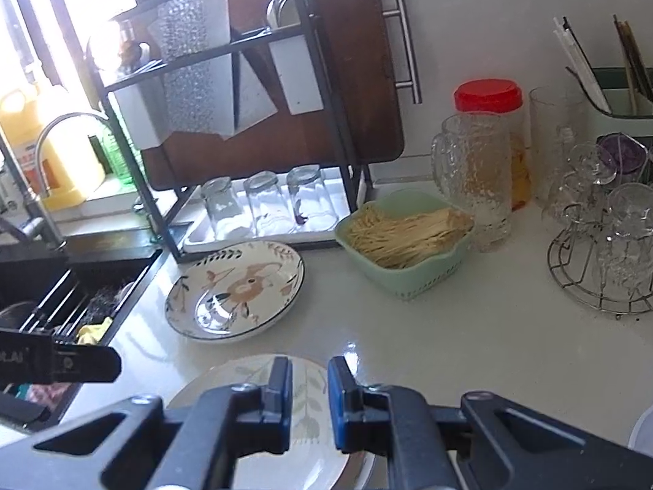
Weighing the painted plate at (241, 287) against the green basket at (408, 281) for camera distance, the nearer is the green basket.
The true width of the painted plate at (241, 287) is 18.6 cm.
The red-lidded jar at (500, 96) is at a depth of 50.0 cm.
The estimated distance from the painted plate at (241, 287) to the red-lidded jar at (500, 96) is 41.8 cm.
